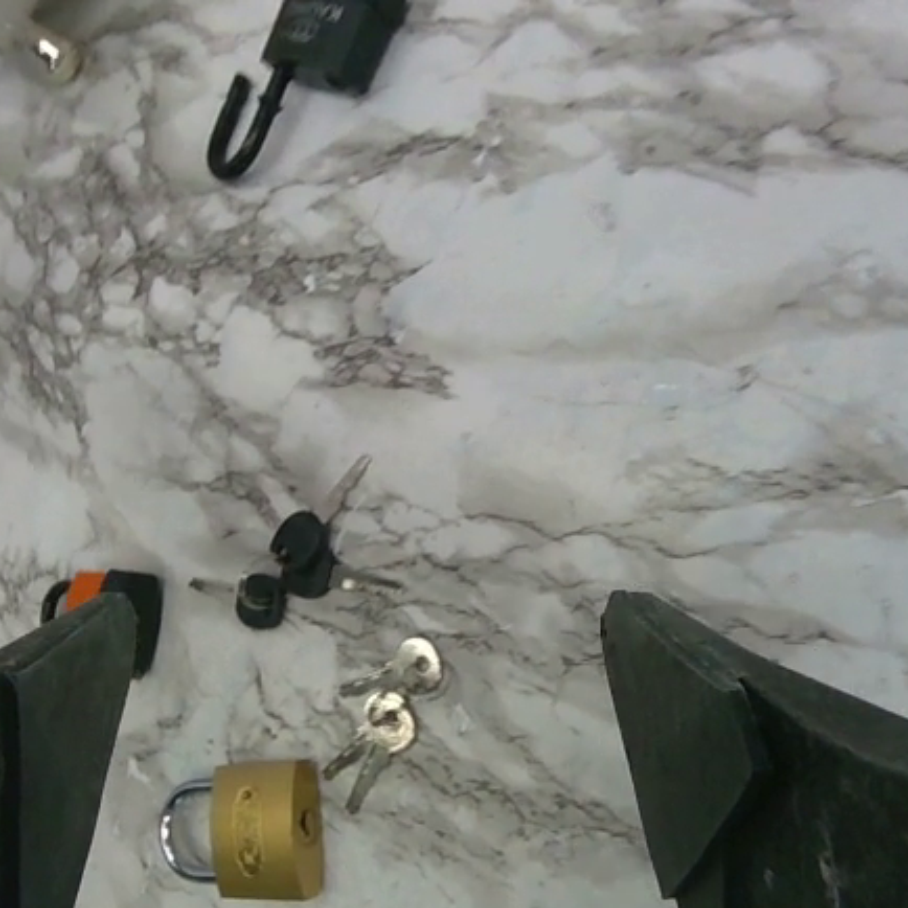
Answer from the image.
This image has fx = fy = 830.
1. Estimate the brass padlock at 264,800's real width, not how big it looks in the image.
4.6 cm
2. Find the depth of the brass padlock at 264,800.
29.6 cm
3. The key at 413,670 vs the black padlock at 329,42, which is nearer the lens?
The key
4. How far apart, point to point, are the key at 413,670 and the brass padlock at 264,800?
7.2 cm
